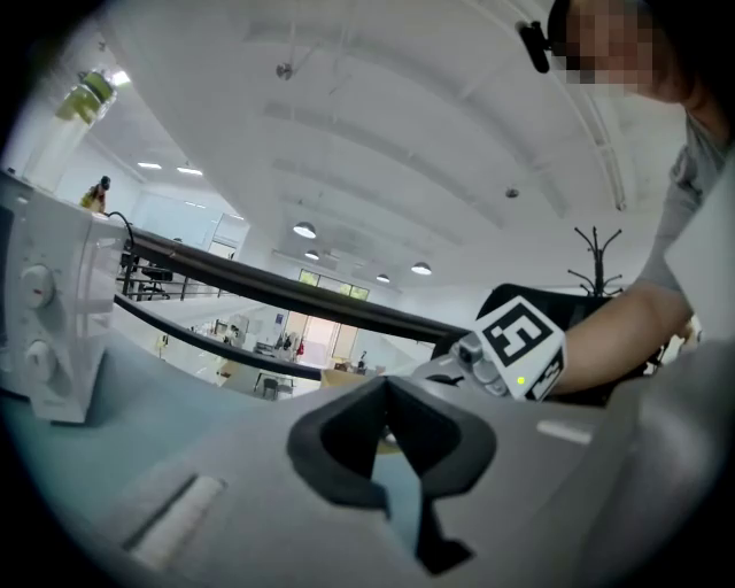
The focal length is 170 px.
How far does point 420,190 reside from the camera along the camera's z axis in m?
3.461

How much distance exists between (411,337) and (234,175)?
4.273m

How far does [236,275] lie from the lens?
14.42 inches

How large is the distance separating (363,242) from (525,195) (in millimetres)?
5061

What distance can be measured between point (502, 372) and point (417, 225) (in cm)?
510.6

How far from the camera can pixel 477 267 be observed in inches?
180.53

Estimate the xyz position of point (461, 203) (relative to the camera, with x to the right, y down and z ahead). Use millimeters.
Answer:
(1948, -1974, 3452)

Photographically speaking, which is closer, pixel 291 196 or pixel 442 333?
pixel 442 333

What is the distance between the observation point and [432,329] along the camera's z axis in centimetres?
55.9

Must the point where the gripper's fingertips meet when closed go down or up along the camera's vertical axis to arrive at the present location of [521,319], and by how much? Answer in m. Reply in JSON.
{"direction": "up", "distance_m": 0.025}

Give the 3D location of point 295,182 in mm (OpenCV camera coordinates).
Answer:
(-2069, -2826, 3824)

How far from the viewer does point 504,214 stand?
10.573 ft

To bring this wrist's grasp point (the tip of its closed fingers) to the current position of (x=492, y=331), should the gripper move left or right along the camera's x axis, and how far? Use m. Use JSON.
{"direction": "right", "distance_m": 0.110}

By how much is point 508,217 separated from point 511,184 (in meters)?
1.098

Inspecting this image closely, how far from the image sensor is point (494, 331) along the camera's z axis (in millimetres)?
151

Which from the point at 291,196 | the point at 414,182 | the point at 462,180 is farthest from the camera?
the point at 291,196

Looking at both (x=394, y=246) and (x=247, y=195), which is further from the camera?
(x=394, y=246)

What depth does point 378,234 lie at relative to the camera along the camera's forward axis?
217.53 inches

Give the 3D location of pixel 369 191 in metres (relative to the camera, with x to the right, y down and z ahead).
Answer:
(-0.151, -2.461, 3.924)

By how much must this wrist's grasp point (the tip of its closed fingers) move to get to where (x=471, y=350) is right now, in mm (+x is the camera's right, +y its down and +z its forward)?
(90, 9, 48)

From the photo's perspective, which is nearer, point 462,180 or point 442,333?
point 442,333

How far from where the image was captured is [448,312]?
5226 mm

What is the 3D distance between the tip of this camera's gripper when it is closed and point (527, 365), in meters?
0.113

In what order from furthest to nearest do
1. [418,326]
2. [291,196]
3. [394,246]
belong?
[394,246]
[291,196]
[418,326]

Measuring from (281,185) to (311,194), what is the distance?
0.896 metres

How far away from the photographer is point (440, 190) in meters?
3.266

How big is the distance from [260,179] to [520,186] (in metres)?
5.632
